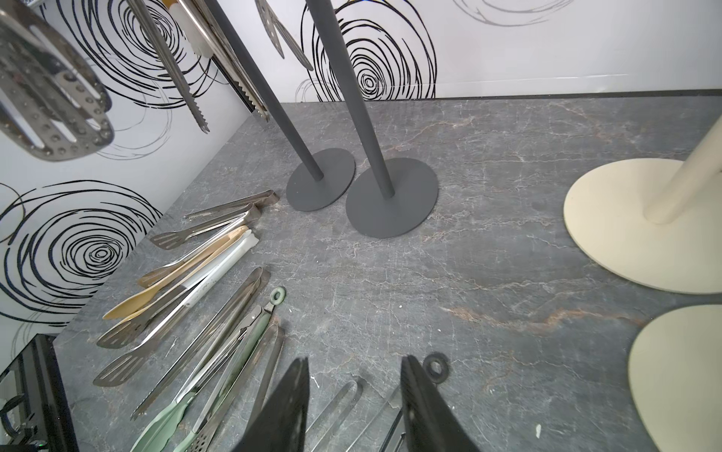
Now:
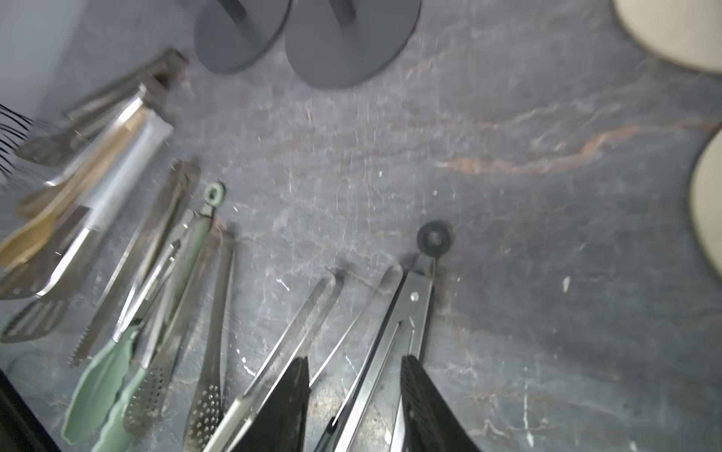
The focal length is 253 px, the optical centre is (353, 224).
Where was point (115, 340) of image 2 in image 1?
[177, 402]
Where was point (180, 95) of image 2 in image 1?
[268, 219]
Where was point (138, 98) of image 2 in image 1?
[242, 219]
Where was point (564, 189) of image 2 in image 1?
[535, 348]
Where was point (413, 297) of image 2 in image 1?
hidden
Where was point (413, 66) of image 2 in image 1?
[430, 234]
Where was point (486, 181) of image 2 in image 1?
[477, 329]
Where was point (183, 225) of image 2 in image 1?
[251, 316]
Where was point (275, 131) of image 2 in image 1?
[329, 258]
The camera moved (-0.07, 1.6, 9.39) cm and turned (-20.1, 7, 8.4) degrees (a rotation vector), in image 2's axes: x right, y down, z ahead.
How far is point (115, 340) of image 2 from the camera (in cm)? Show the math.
Same point in image 1: (177, 402)
Lens distortion: small, but non-square pixels can throw off triangulation
Depth ≈ 24.6 cm
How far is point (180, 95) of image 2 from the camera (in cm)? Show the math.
Same point in image 1: (268, 219)
Lens distortion: small, but non-square pixels can throw off triangulation
Depth ≈ 31.8 cm
